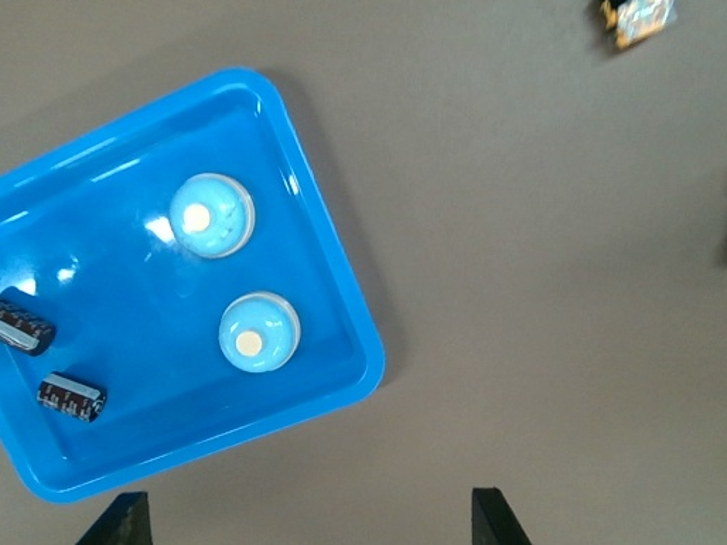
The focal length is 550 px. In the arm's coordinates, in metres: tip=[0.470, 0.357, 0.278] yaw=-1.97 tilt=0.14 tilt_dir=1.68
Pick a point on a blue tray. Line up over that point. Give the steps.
Blue tray: pixel (65, 235)
Where the gripper would land: (368, 320)
Offset right in the image ≈ -0.249 m
Offset up in the image ≈ 0.063 m
Image right, in the arm's axes = (cos(yaw), sin(yaw)) = (cos(-1.97), sin(-1.97)) = (-0.389, -0.921)
Image up, in the arm's axes = (-sin(yaw), cos(yaw)) = (0.921, -0.389)
Move = offset right × image right + offset up × image up = -0.249 × (-0.389, -0.921) + 0.063 × (0.921, -0.389) = (0.155, 0.205) m
New position = tip + move = (0.470, 0.357) + (0.155, 0.205) = (0.625, 0.562) m
Length of the move = √(0.155² + 0.205²) = 0.257 m
Lined up before the move (within 0.02 m)? 0.257 ≥ 0.02, so no
